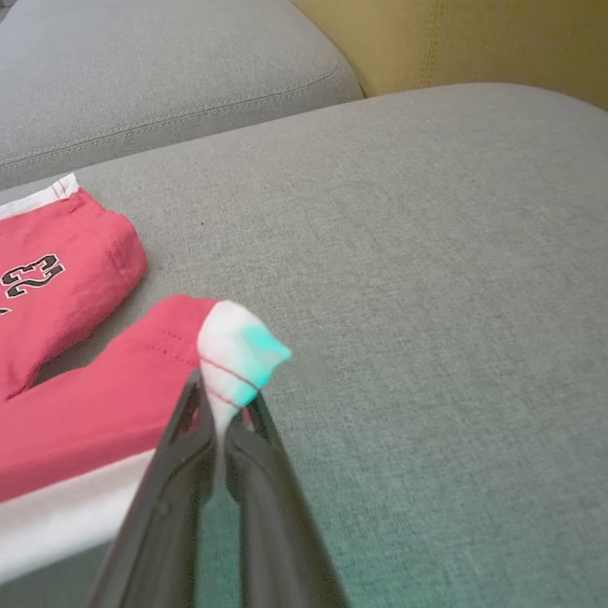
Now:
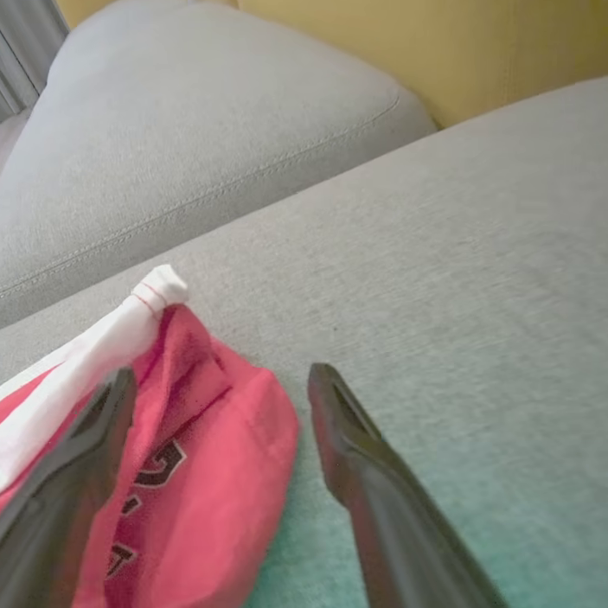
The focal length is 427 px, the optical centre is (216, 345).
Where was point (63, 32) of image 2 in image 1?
out of view
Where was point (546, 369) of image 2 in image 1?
[317, 258]
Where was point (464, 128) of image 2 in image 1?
[360, 102]
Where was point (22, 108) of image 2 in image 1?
out of view
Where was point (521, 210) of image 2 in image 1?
[356, 164]
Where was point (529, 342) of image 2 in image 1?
[315, 243]
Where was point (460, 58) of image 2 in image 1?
[389, 44]
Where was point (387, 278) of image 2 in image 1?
[250, 196]
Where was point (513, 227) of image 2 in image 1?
[345, 174]
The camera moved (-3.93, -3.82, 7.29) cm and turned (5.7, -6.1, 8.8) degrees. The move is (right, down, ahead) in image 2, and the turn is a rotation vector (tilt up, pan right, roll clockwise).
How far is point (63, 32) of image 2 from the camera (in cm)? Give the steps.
In image 1: out of view, so can't triangulate
Depth ≈ 275.0 cm
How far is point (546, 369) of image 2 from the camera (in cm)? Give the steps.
In image 1: (317, 258)
Lens distortion: small
Corrected for the turn = (317, 258) rotated by (-5.7, 6.1, -8.8) degrees = (352, 281)
Shift in x = 352 − 546 = -194 px
Pixels from centre = 352 − 216 = 136 px
Depth = (focal length × move right − pixels from centre × move ahead) ÷ shift = (427 × (-3.93) − 136 × 7.29) ÷ (-194) = (-1678.11 − 991.44) ÷ (-194) = -2669.55 ÷ (-194) = 13.8 cm
